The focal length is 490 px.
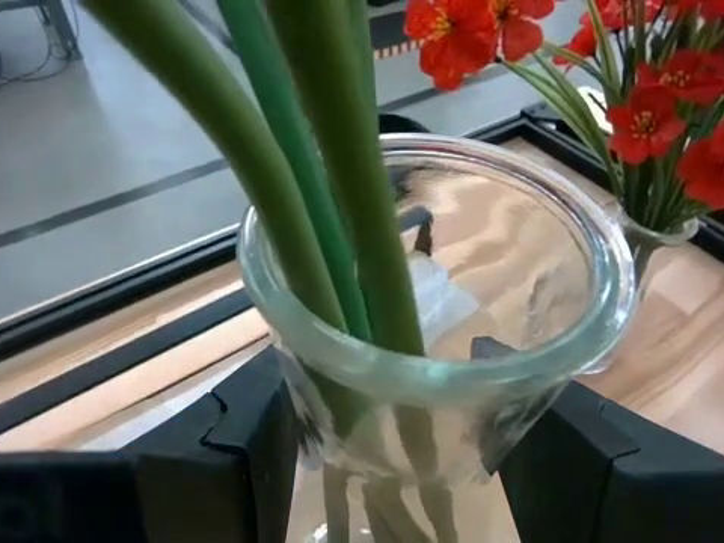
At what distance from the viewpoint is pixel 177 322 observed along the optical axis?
0.404 metres

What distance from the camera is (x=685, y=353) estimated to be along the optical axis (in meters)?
0.406

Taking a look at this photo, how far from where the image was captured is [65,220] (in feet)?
5.646

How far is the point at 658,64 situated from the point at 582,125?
1.86 inches

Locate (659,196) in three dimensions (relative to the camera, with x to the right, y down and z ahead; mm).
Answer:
(160, -40, 263)

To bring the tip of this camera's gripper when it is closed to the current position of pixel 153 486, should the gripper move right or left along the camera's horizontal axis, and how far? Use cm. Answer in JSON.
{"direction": "left", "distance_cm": 2.5}

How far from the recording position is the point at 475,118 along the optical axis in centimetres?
242.1

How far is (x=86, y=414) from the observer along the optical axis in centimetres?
34.5

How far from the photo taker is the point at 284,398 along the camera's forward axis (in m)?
0.078

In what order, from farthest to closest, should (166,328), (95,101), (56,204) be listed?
(95,101)
(56,204)
(166,328)

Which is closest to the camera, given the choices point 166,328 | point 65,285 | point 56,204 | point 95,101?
point 166,328

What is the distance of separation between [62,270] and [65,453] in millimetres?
1791

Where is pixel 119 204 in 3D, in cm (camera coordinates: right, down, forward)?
(-89.9, -24.9, 179.3)

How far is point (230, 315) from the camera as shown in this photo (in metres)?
0.412

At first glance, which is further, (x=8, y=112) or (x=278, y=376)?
(x=8, y=112)

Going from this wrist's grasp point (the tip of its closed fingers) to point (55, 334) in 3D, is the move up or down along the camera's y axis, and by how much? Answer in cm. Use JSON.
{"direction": "down", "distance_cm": 3.0}

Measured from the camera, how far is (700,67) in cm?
19.7

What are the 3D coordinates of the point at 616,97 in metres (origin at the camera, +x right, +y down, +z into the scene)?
(0.115, -0.079, 0.221)

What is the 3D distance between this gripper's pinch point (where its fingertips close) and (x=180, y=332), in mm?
329

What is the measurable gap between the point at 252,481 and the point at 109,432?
33.0cm

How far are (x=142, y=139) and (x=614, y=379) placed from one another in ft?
7.121

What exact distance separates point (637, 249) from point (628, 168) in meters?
0.060

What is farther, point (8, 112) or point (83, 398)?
point (8, 112)

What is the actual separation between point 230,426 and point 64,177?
2.197 metres

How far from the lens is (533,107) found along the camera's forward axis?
2.076 feet

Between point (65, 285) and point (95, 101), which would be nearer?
point (65, 285)

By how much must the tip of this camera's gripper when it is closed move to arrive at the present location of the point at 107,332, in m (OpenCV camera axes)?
(-0.216, 0.030, 0.284)
